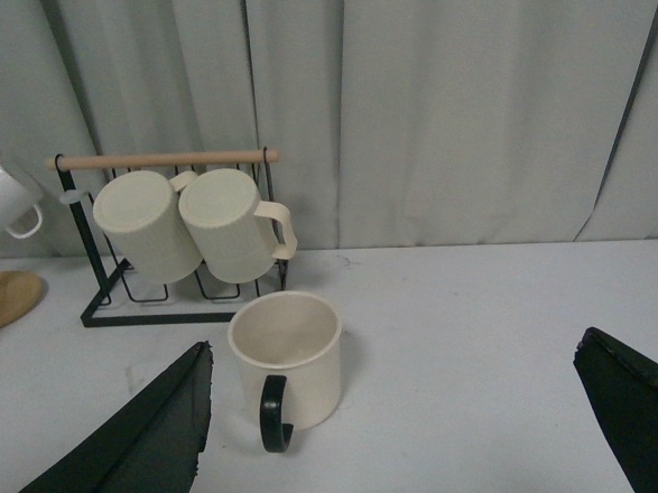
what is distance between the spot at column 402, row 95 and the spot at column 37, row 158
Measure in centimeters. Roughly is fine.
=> Close to 44 centimeters.
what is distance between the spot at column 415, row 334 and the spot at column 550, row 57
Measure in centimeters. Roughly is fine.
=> Close to 34 centimeters.
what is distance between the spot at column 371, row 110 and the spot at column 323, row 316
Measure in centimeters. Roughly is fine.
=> Close to 25 centimeters.
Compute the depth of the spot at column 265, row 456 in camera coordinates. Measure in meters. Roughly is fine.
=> I'd say 0.37 meters.
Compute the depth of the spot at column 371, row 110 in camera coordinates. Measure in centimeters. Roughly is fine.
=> Depth: 51 centimeters.
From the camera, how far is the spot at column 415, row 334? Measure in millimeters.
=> About 486 millimeters from the camera.
